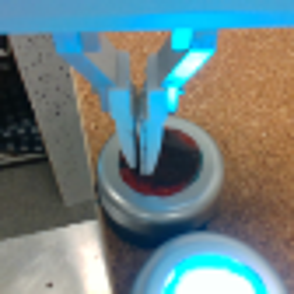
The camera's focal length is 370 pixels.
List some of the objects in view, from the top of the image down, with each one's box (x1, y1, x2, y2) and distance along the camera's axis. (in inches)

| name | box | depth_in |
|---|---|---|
| silver round container | [98, 119, 224, 238] | 6.9 |
| silver round container | [130, 234, 287, 294] | 6.1 |

